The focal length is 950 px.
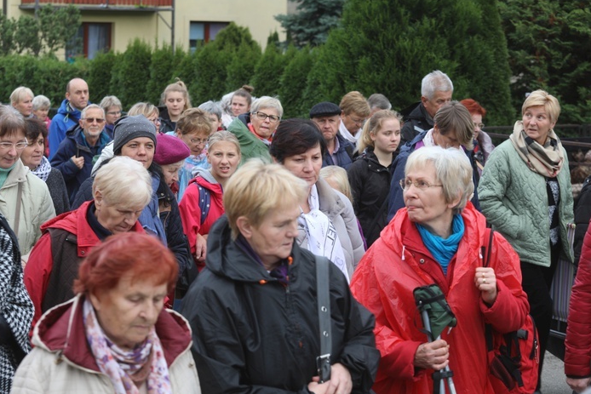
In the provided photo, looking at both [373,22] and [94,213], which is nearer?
[94,213]

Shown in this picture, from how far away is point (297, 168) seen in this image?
17.2ft

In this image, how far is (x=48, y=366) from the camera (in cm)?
321

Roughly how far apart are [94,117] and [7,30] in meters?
20.4

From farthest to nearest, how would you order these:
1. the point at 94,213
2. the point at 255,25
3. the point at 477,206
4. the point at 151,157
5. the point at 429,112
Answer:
the point at 255,25, the point at 429,112, the point at 477,206, the point at 151,157, the point at 94,213

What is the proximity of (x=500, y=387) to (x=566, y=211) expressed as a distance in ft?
9.51

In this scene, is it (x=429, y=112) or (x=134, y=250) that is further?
(x=429, y=112)

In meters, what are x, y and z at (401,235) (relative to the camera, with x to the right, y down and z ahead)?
(0.53, 0.19, 4.73)

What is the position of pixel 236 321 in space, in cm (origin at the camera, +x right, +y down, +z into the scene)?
(-23, 48, 369)

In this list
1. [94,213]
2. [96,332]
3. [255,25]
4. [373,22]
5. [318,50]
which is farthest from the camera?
[255,25]

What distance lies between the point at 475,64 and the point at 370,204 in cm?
561

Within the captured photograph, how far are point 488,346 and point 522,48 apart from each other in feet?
46.1

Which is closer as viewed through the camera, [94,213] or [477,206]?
[94,213]

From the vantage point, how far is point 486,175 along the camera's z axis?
24.1ft

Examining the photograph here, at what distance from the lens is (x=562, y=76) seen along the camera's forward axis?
17.6 metres

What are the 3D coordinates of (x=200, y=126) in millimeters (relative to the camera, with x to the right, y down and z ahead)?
(-868, -646, 8663)

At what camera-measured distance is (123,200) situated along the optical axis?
186 inches

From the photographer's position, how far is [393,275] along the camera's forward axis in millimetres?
4622

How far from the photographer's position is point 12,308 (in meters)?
4.30

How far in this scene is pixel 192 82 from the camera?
21.4m

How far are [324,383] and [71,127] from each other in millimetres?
8140

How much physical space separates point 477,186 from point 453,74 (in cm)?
517

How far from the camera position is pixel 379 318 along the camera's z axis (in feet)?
15.4
